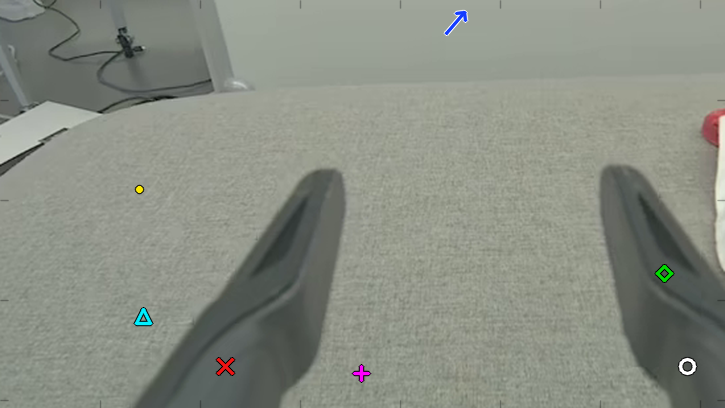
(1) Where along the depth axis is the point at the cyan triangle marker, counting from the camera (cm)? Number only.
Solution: 28.8
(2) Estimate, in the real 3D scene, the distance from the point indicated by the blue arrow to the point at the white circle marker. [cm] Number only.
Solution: 60.2
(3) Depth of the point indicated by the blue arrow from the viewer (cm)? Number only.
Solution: 63.2
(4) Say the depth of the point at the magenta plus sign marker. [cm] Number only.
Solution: 24.3
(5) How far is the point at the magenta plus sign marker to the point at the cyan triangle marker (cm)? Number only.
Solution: 10.2
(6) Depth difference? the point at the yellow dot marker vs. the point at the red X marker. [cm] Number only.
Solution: 29.9
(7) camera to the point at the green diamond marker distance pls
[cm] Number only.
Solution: 8.1
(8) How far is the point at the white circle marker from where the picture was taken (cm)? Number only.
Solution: 7.3
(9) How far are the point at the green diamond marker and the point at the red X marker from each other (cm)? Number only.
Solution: 5.6
